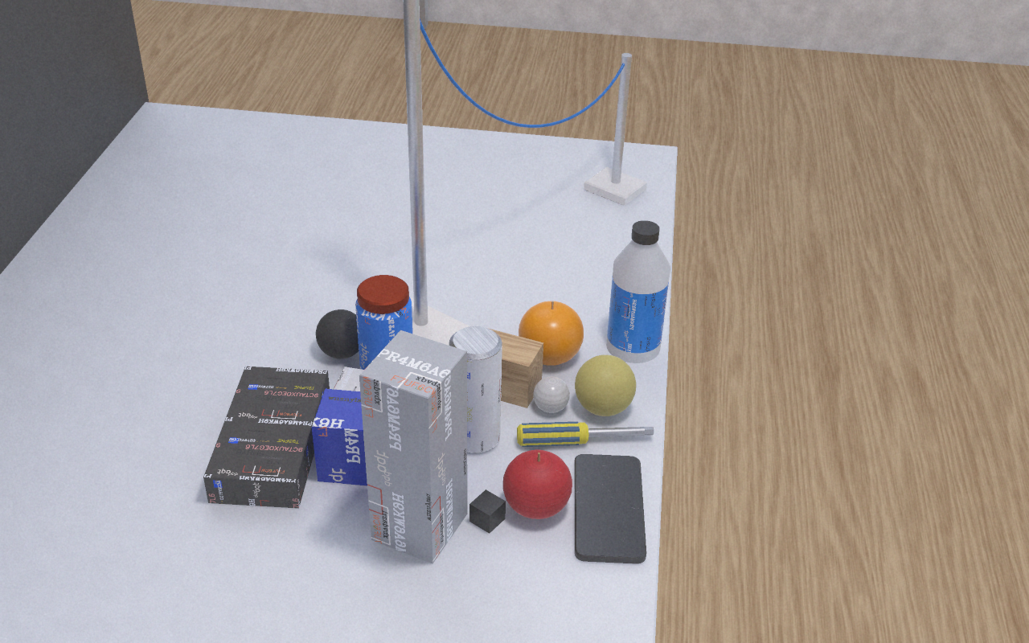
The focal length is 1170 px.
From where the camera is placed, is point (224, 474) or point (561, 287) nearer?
point (224, 474)

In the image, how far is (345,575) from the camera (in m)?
1.10

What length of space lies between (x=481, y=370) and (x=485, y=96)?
276.0 centimetres

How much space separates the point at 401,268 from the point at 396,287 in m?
0.23

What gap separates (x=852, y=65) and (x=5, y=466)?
3481 mm

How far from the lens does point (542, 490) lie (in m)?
1.12

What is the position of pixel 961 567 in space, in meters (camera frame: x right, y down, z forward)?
(0.861, 0.475, 2.265)

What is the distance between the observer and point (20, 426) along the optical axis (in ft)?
4.11

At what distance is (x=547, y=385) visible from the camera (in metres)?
1.27

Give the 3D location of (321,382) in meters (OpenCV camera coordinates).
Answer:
(-0.208, 0.066, 1.261)

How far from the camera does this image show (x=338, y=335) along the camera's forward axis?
131.6 cm

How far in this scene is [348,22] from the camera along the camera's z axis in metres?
4.25

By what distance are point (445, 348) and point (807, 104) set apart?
3044 mm

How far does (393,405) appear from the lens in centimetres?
101.1

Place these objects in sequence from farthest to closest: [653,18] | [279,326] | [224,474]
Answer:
1. [653,18]
2. [279,326]
3. [224,474]

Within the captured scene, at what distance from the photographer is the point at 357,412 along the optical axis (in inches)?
45.92

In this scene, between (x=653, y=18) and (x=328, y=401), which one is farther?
(x=653, y=18)
